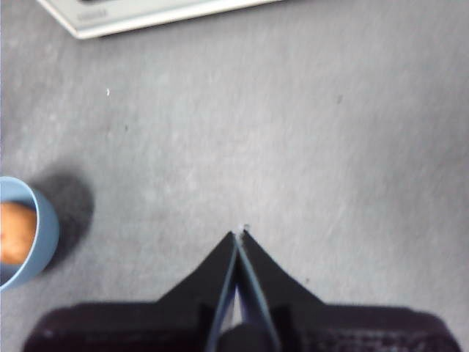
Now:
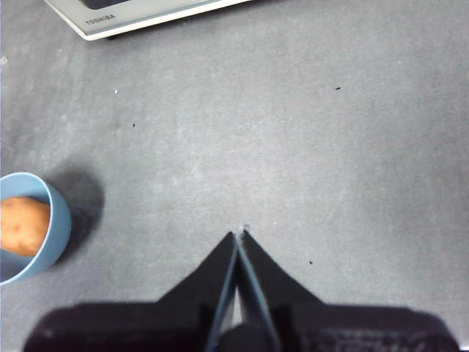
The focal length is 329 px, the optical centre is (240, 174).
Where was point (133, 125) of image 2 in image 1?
[126, 128]
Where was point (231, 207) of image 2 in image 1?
[227, 219]
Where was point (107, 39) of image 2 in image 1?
[100, 38]
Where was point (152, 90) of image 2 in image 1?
[147, 92]
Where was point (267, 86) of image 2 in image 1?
[266, 94]
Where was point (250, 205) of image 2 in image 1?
[246, 218]
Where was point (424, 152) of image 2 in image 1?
[427, 169]
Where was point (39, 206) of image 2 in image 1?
[25, 212]
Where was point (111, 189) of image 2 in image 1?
[102, 195]
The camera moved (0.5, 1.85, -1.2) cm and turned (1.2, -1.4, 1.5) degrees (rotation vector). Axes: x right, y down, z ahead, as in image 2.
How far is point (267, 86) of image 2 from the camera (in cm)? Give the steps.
Same point in image 1: (266, 94)
Lens distortion: small
Without the rotation = (266, 94) rotated by (-1.2, 1.4, -1.5) degrees = (272, 100)
Parallax in y = 100 - 86 = 14 px
Pixels from centre = 100 - 174 = -74 px
Depth = (focal length * move down - pixels from centre * move ahead) / parallax = (329 * 1.85 - (-74) * (-1.2)) / 14 = (608.65 - 88.8) / 14 = 519.85 / 14 = 37.1 cm
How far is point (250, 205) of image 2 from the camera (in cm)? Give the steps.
Same point in image 1: (246, 218)
Lens distortion: small
Without the rotation = (246, 218) rotated by (-1.2, 1.4, -1.5) degrees = (255, 225)
Parallax in y = 225 - 205 = 20 px
Pixels from centre = 225 - 174 = 51 px
Depth = (focal length * move down - pixels from centre * move ahead) / parallax = (329 * 1.85 - 51 * (-1.2)) / 20 = (608.65 - (-61.2)) / 20 = 669.85 / 20 = 33.5 cm
